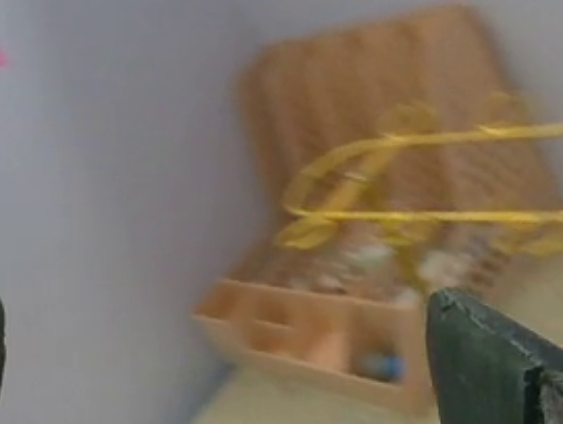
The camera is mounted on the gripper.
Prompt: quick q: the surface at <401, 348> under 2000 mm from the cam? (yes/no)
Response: Yes

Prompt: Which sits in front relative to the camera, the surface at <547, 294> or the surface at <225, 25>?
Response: surface at <547, 294>

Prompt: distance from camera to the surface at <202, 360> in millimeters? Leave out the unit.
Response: 1046

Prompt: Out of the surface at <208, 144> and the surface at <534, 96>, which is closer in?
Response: surface at <534, 96>

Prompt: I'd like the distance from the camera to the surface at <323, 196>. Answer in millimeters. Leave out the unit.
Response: 1051

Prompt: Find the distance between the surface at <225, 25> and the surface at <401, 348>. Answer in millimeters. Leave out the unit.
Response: 487

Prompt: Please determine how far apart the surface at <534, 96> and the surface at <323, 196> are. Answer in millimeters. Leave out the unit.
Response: 294

